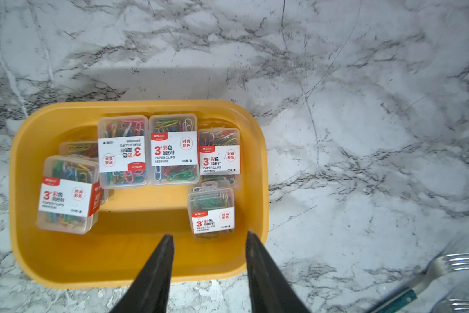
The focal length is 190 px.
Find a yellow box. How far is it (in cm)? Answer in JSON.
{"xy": [102, 257], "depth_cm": 20.8}
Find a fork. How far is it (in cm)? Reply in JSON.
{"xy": [394, 303], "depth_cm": 25.4}
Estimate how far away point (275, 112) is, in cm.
26.0
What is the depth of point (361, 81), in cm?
26.8
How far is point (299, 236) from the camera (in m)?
0.26
